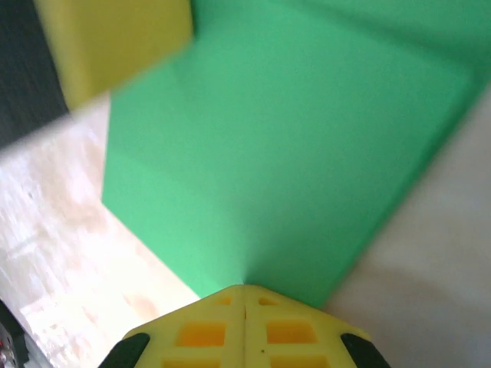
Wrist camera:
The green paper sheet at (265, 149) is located 5 centimeters from the end effector's fingertips.
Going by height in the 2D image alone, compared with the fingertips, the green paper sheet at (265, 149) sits higher.
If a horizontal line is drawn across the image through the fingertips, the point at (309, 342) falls below it.
